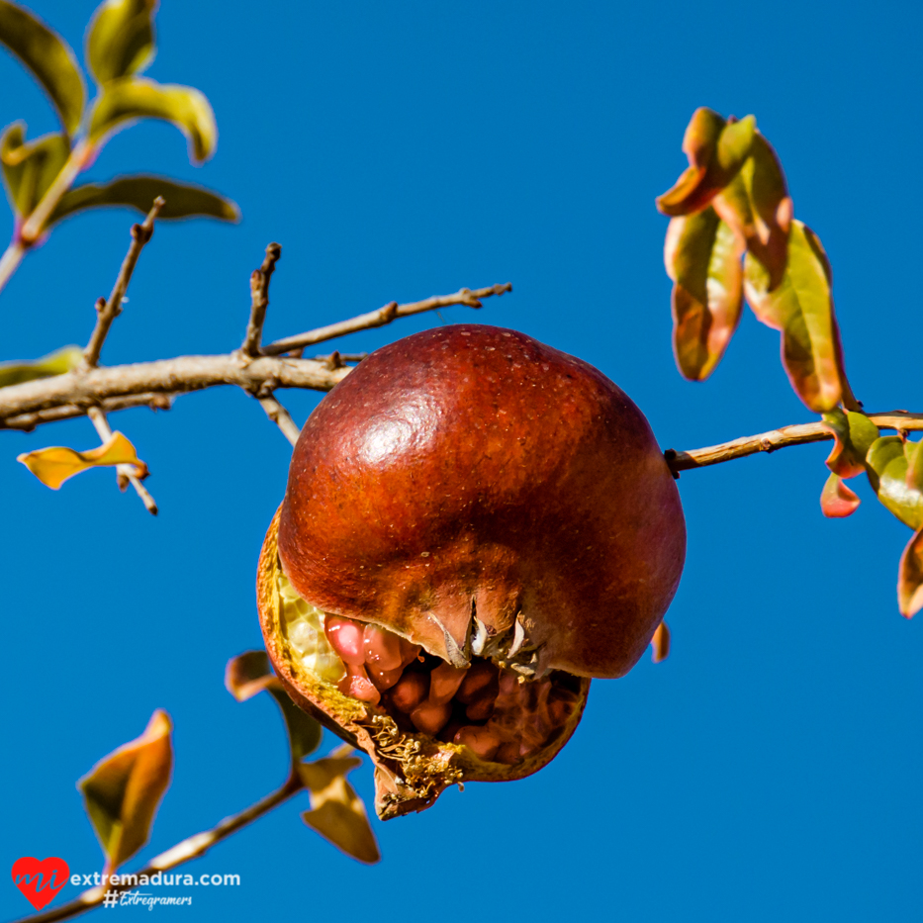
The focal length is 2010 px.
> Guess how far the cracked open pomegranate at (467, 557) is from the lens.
roughly 36.1 centimeters
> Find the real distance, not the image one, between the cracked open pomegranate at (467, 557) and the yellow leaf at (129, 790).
roughly 8.3 centimeters
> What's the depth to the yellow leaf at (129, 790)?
roughly 38.2 centimeters
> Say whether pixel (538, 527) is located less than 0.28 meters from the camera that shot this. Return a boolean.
false
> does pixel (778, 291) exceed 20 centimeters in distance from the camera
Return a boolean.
true
